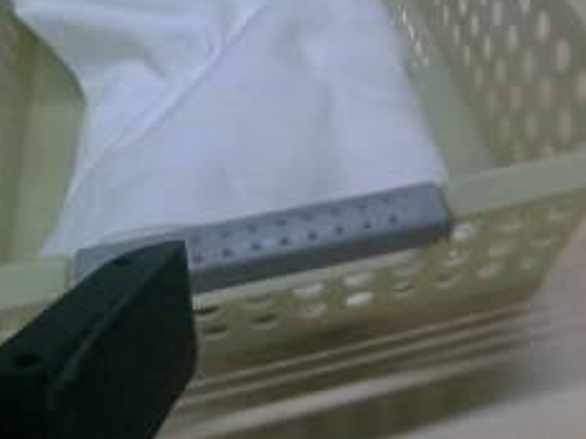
The photo places the folded white cloth at <247, 102> at a depth of 20 cm.
The segment joining the pale yellow perforated basket at <549, 183> and the folded white cloth at <247, 102> has a length of 11 cm.
Of the grey handle at <323, 232> and point <285, 69>, the more remote from the camera is point <285, 69>.
Between point <227, 3> and the pale yellow perforated basket at <549, 183>, the one that comes first in depth is the pale yellow perforated basket at <549, 183>.
Point <422, 133> and the grey handle at <323, 232> are 12 cm apart.
Between point <293, 115> and point <110, 19>, the one lying at greater depth is point <110, 19>.
In terms of distance to the camera, between point <381, 117> and point <272, 308> the larger belongs to point <381, 117>.
The camera is separated from point <422, 133> by 22 cm.
